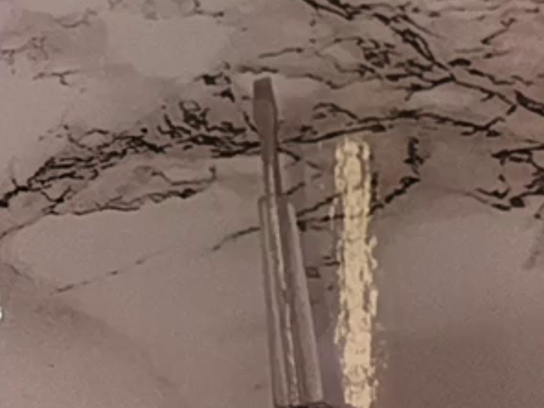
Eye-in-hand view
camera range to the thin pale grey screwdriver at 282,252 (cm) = 12.2
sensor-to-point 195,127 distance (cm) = 13.5
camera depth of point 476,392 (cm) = 10.6
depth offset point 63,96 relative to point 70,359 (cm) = 2.1
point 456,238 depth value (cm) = 11.6
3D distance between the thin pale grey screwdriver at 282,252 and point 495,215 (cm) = 4.1
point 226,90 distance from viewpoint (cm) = 13.6
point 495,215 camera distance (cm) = 11.5
